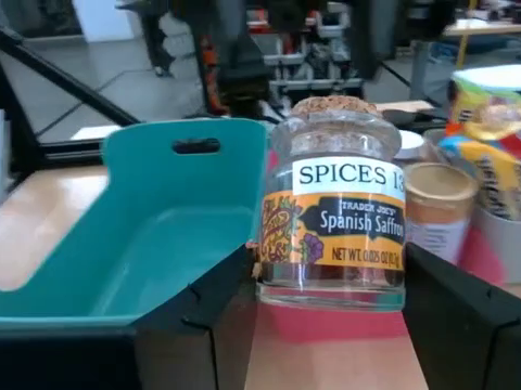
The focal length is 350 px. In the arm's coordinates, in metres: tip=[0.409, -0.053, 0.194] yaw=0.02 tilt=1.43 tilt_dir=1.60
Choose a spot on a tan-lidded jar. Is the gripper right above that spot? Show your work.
Tan-lidded jar: at (436, 206)
Spot straight below the gripper: (325, 255)
Error right in the image ≈ 0.097 m
Error up in the image ≈ 0.147 m
Image right, in the arm's axes = (cos(yaw), sin(yaw)) = (cos(0.02), sin(0.02)) = (1.000, 0.020)
Image up, in the arm's axes = (-sin(yaw), cos(yaw)) = (-0.020, 1.000)
Move = error right * image right + error up * image up = 0.097 * (1.000, 0.020) + 0.147 * (-0.020, 1.000) = (0.094, 0.149) m
Target = tip + move = (0.409, -0.053) + (0.094, 0.149) = (0.503, 0.096) m
Length of the move = sqrt(0.094^2 + 0.149^2) = 0.176 m
Lined up (within 0.02 m)? 0.176 >= 0.02, so no
